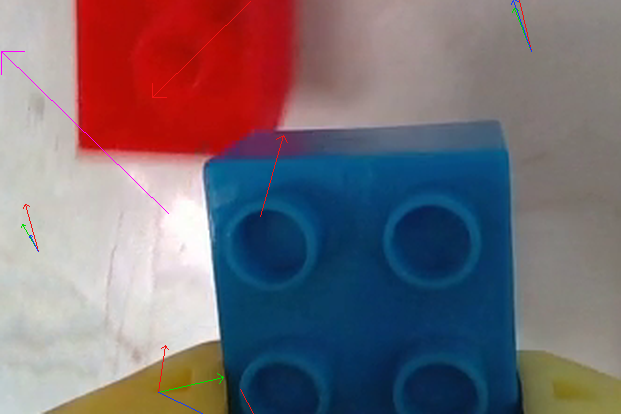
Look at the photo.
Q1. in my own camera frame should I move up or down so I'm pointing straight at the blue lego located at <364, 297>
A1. up

